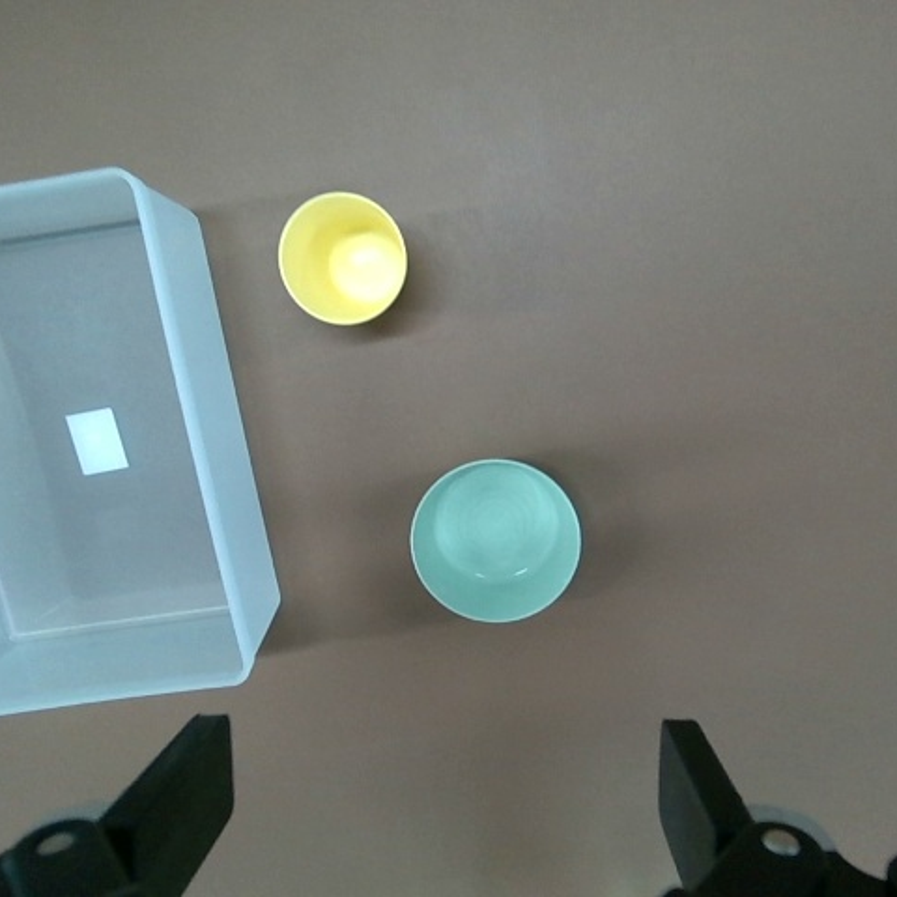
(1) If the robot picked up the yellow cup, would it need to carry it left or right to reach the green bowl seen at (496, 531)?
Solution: right
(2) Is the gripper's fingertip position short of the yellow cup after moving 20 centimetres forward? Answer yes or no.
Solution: yes
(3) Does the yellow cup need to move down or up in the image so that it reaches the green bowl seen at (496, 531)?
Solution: down
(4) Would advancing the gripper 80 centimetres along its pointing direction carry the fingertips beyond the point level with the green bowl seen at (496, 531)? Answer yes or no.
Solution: yes
